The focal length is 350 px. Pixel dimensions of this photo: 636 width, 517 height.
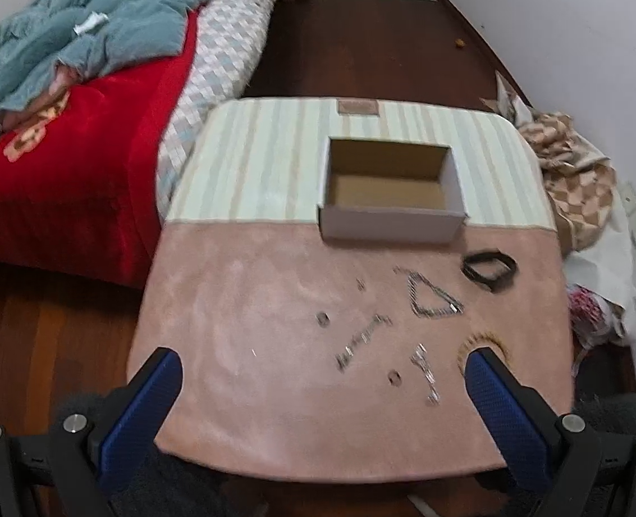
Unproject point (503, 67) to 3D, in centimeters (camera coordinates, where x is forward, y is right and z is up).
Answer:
(134.7, 92.6, 94.8)

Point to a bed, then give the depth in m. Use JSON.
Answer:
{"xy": [37, 160], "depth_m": 0.503}

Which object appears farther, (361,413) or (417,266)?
(417,266)

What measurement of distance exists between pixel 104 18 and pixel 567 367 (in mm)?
1224

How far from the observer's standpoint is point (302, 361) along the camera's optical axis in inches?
15.12

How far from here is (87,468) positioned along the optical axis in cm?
5.1

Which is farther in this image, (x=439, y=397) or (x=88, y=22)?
(x=88, y=22)

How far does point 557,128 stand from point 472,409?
835 millimetres

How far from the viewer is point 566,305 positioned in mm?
398

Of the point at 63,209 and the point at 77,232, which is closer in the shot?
the point at 63,209

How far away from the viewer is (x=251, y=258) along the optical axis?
44.9cm

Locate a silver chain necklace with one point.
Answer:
(431, 300)

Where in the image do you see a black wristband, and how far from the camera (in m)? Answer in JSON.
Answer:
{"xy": [489, 268], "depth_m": 0.430}

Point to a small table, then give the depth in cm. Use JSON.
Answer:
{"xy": [235, 317], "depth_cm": 41.2}

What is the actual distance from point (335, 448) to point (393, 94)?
4.485ft

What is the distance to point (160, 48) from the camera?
0.621 m

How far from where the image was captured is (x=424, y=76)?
1386 millimetres

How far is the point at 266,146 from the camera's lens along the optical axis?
545 millimetres

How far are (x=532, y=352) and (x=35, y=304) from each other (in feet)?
4.485

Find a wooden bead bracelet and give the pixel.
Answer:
(474,345)

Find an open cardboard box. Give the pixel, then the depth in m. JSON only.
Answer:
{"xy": [391, 190], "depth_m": 0.492}

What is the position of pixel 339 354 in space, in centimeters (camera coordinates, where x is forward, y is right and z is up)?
(38.6, 2.4, -11.1)

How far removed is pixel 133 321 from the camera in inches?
34.74
